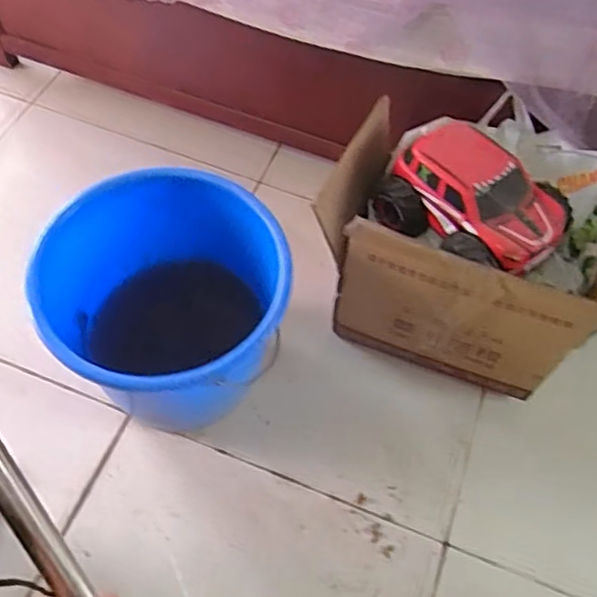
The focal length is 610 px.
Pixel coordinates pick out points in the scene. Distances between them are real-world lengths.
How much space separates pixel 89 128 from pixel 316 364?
79.8cm

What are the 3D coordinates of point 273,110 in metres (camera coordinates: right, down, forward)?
(-0.055, -0.411, 1.328)

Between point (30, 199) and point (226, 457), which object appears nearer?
point (226, 457)

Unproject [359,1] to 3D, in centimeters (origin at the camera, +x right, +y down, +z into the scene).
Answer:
(9.8, -47.8, 97.3)

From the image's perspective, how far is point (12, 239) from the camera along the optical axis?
1.391 m

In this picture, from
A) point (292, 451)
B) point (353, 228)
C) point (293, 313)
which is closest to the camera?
point (353, 228)

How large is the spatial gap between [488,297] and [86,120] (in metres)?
1.041

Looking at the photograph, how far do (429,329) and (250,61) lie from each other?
25.92 inches

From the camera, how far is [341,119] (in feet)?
4.156

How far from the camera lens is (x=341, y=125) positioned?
128.4 cm

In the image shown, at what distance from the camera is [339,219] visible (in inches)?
39.73

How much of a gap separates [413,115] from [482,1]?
248 millimetres

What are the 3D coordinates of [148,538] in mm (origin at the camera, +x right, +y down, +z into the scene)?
(-250, 399, 1008)

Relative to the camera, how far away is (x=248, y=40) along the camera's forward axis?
1.187m

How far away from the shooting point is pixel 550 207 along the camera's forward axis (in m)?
0.939

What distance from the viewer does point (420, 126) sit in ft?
3.567

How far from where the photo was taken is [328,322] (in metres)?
1.205

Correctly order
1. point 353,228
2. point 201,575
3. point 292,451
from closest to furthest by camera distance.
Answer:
point 353,228, point 201,575, point 292,451

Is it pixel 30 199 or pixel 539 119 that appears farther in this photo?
pixel 30 199

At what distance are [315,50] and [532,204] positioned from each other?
50.4 cm

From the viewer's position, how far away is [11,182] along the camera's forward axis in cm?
144.2

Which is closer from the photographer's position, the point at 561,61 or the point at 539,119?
the point at 561,61

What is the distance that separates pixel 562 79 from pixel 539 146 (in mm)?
129
